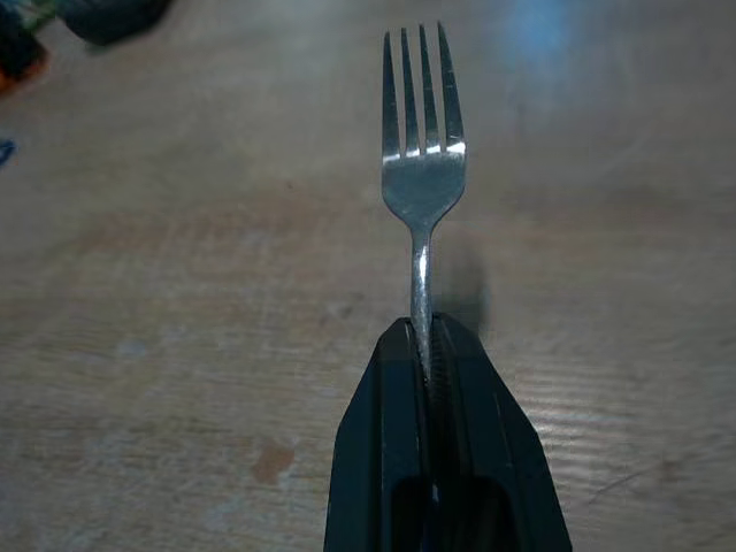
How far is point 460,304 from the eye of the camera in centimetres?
17.7

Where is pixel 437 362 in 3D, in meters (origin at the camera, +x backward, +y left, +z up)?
(-0.091, -0.014, -0.018)

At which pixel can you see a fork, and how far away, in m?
(421,171), 0.122 m

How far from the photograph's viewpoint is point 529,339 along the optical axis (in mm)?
162

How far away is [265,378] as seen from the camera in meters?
0.179

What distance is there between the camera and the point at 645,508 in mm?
123

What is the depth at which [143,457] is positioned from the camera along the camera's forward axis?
172 millimetres

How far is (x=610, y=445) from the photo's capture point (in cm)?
13.6

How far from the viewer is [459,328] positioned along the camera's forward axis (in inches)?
3.79

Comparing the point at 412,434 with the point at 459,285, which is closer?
the point at 412,434

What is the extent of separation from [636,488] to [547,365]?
42 mm

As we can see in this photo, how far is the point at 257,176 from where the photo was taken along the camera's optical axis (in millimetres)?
261

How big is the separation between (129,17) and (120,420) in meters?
0.406

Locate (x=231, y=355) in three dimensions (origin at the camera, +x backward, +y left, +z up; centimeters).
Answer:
(-19.0, 5.5, -3.6)

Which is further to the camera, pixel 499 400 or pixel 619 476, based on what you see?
pixel 619 476

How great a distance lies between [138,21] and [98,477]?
42.6cm

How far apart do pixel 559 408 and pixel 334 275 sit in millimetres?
101

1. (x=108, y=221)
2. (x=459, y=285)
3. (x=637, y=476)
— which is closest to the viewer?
(x=637, y=476)
